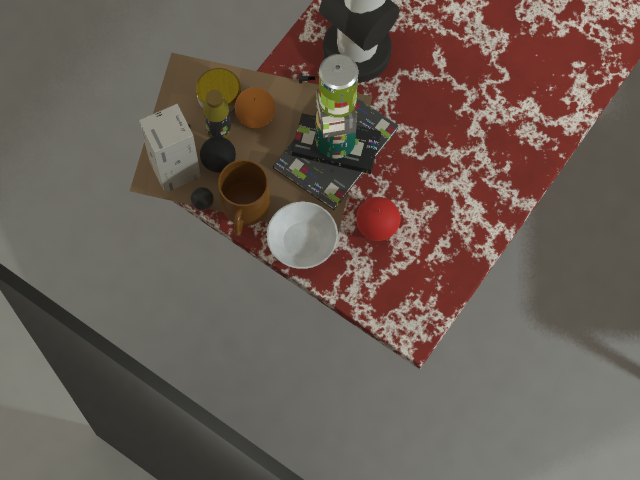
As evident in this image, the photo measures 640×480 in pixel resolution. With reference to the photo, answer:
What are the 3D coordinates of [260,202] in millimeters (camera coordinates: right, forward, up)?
(-107, 2623, 67)

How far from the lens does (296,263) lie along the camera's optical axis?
2662mm

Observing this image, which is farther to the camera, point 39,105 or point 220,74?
point 39,105

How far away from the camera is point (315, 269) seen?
2675mm

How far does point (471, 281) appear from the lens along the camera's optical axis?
8.755 ft

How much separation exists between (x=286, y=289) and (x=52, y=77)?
82.1 centimetres

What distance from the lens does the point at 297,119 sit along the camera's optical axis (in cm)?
277.5

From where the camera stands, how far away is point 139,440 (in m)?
2.911

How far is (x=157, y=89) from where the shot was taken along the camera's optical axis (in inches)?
145.57

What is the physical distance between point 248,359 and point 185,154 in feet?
3.151

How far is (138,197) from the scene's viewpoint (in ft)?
11.807

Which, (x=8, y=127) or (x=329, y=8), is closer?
(x=329, y=8)

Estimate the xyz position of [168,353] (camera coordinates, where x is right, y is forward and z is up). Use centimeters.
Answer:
(-35.9, 346.6, -26.9)

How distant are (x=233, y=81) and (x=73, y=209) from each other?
96.2 centimetres

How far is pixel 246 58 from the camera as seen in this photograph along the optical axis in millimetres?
3728

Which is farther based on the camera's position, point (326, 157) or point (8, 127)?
point (8, 127)

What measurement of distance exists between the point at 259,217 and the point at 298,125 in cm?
19.3
